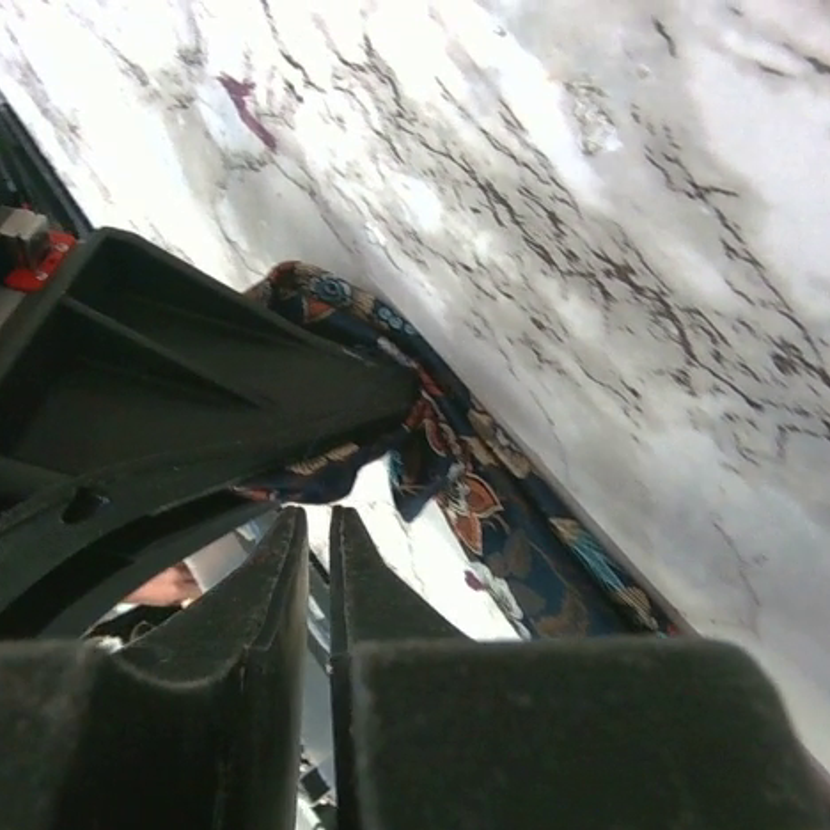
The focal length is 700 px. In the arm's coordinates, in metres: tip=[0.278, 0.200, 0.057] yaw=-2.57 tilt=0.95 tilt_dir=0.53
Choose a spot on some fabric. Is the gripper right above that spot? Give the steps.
Fabric: at (559, 586)
Going straight down, the gripper lands at: (450, 443)
Offset right in the picture ≈ 0.038 m
Offset up in the picture ≈ -0.010 m
Picture right, in the arm's axes = (cos(yaw), sin(yaw)) = (cos(-2.57), sin(-2.57)) = (-0.841, -0.541)
Picture up, in the arm's axes = (-sin(yaw), cos(yaw)) = (0.541, -0.841)
Move = offset right * picture right + offset up * picture up = 0.038 * (-0.841, -0.541) + (-0.010) * (0.541, -0.841) = (-0.037, -0.012) m
New position = tip + move = (0.278, 0.200) + (-0.037, -0.012) = (0.241, 0.188) m
Length of the move = sqrt((-0.037)^2 + (-0.012)^2) = 0.039 m
Lined up (within 0.02 m)? 0.039 >= 0.02, so no
